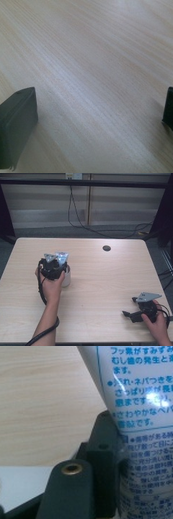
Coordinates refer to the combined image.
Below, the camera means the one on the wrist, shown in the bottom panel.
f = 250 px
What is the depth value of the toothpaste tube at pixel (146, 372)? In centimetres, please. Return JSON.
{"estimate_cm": 8}
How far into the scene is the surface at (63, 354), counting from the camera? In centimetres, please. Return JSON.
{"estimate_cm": 32}
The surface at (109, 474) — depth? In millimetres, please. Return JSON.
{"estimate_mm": 75}
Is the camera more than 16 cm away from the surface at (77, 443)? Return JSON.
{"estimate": true}
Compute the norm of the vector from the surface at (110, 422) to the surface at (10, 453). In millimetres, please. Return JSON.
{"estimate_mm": 161}
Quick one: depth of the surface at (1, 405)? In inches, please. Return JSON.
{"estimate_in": 11}
